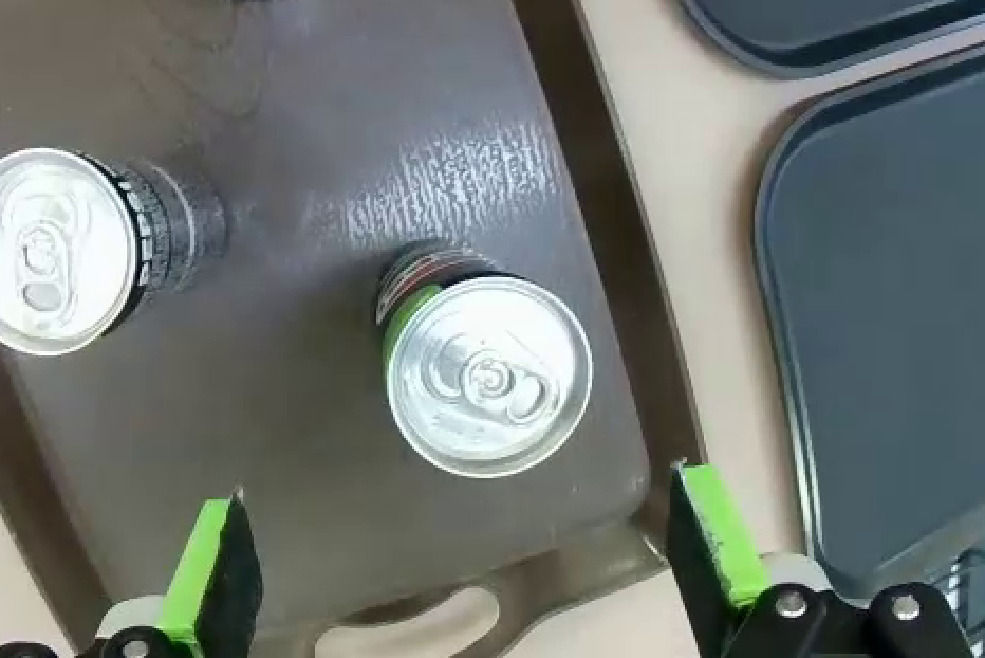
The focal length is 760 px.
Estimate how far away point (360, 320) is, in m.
0.303
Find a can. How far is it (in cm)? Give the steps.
Location: (485, 371)
Edges: (426, 457), (516, 277)
Size in the image = sqrt((516 - 426)^2 + (457 - 277)^2) = 201 px
True size ≈ 5.0 cm
Distance from the camera = focal length * true size / size in the image = 760 * 5.0 / 201 = 18.9 cm
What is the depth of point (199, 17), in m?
0.279
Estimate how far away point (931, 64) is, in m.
0.305
